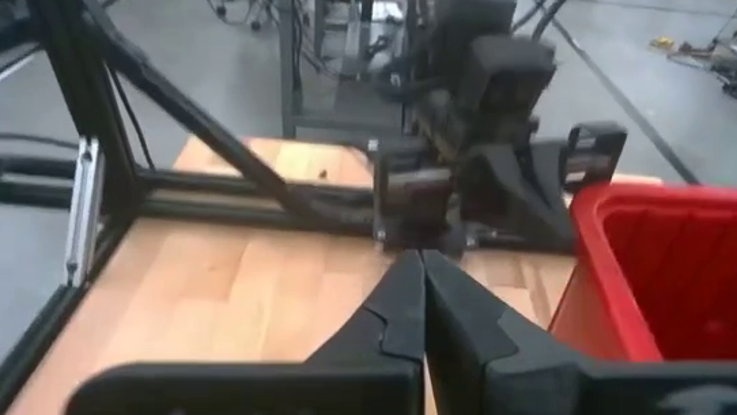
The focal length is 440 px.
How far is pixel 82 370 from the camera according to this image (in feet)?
1.318

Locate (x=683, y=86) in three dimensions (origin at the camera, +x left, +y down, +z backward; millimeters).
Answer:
(-2358, -906, -3193)

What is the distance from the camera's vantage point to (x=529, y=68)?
283mm

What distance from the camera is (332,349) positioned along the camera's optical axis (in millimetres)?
62

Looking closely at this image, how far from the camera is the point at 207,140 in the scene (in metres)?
0.467

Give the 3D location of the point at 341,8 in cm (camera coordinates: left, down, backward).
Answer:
(19.4, -145.8, -322.5)

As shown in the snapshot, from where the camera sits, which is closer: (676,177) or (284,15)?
(284,15)

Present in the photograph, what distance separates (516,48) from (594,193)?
0.122m

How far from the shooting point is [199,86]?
257.8 centimetres

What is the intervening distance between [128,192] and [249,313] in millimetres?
213

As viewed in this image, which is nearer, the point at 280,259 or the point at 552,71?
the point at 552,71

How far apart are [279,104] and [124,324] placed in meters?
2.171

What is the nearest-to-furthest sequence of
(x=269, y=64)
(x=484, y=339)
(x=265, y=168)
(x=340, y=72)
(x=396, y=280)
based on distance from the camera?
1. (x=484, y=339)
2. (x=396, y=280)
3. (x=265, y=168)
4. (x=340, y=72)
5. (x=269, y=64)

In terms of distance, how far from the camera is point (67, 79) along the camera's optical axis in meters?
0.430

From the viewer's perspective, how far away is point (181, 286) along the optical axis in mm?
477

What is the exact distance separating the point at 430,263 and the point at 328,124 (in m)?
1.963

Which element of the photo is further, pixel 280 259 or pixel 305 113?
pixel 305 113

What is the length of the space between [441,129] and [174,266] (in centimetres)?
34.0

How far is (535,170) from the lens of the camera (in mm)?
282

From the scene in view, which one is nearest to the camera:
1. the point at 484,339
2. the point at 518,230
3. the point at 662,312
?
the point at 484,339

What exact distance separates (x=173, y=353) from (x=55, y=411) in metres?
0.096

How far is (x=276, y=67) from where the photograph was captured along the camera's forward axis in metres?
2.816

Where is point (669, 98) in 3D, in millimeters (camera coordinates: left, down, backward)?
(-2128, -768, -3018)
